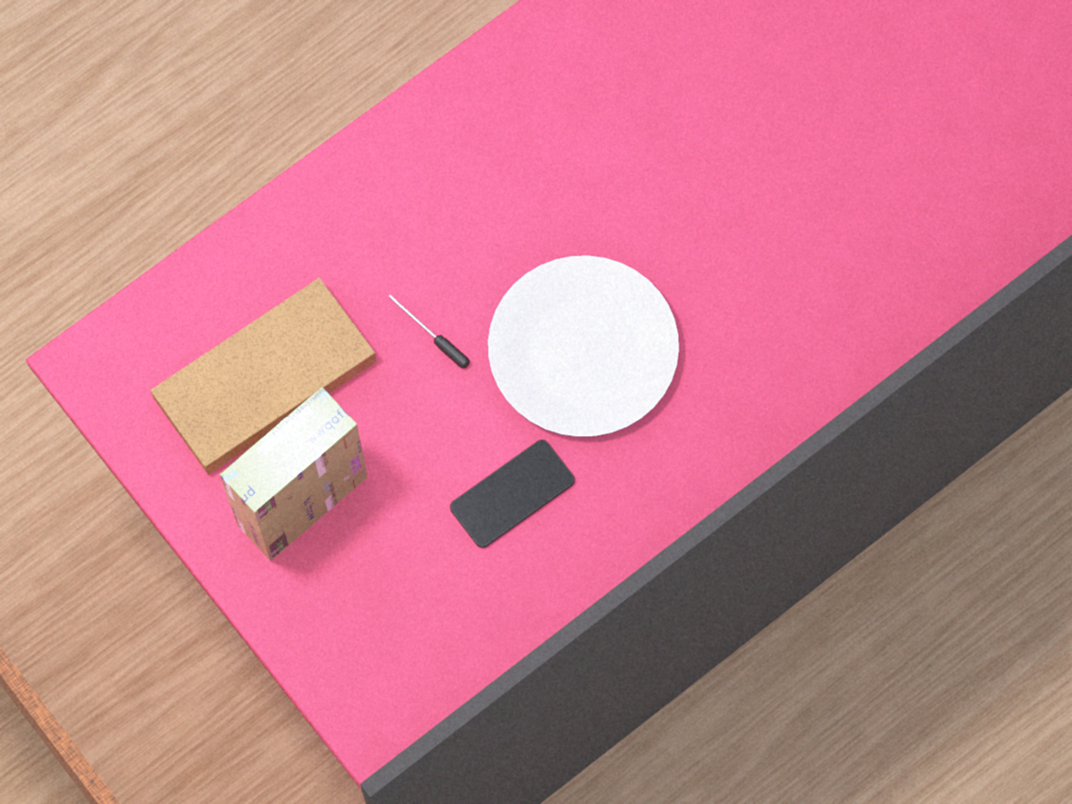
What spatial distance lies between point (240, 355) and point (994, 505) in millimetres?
1240

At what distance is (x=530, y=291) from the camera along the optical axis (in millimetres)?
4339

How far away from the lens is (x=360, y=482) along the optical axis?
427.8cm

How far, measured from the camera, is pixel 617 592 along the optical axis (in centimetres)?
407.7

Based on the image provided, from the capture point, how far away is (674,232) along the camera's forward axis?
4379 mm

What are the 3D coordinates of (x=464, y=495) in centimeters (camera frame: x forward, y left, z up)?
(426.6, 8.9, -11.6)

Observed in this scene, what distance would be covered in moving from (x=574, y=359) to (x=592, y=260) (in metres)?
0.130

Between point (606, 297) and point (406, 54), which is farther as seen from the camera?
point (406, 54)

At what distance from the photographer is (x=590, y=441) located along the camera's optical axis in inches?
169.07

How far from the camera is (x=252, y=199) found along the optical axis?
4.399m

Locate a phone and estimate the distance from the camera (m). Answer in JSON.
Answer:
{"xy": [512, 493], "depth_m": 4.266}

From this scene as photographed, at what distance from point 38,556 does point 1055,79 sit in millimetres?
1613

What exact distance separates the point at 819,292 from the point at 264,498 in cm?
78.9

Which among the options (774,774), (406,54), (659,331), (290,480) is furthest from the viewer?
(406,54)

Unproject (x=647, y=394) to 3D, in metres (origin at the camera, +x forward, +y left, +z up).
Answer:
(4.295, -0.140, 0.010)

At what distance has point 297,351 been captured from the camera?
4.296 m

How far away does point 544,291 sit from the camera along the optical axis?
4344 millimetres

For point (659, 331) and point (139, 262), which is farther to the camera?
point (139, 262)
